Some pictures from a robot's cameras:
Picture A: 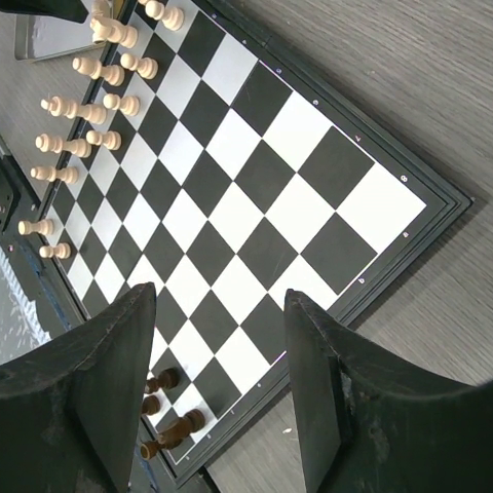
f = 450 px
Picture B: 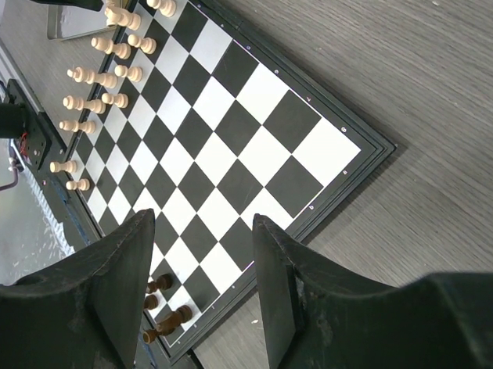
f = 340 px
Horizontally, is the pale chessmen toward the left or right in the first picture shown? left
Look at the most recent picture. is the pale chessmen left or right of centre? left
